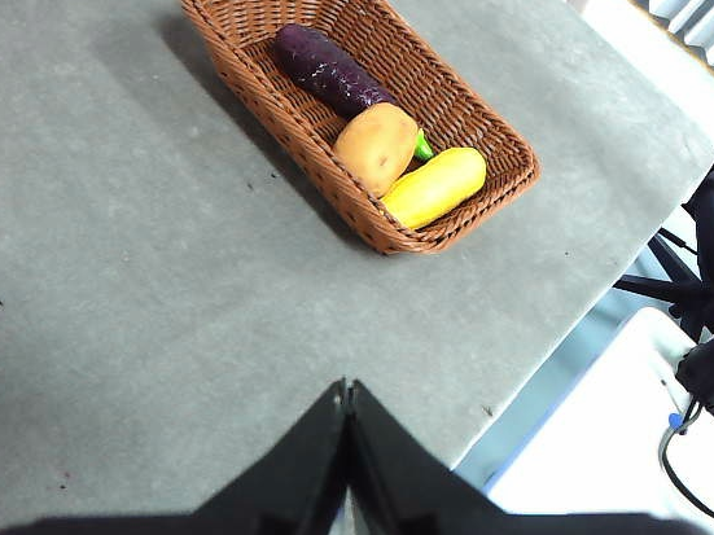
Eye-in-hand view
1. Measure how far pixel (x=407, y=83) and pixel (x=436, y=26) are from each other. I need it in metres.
0.179
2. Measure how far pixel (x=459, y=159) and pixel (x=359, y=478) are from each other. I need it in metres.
0.414
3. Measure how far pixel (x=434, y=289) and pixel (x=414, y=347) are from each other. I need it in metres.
0.061
